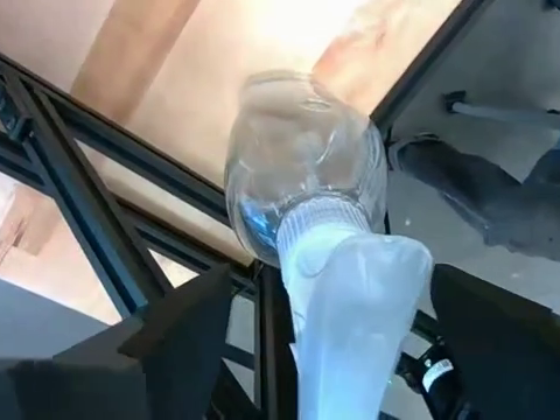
> sideways move needed to align with the white label seen at (441, 366)? Reply in plain English.
14.2 centimetres right, approximately.
> How far ahead of the fingertips is the white label seen at (441, 366), measured along the gripper's pointing direction? Reply in plain English.
22.6 centimetres ahead.
> What is the vertical displacement of the white label seen at (441, 366) from the gripper axis in the end effector's frame? Reply in plain English.
I'd say 23.4 centimetres down.
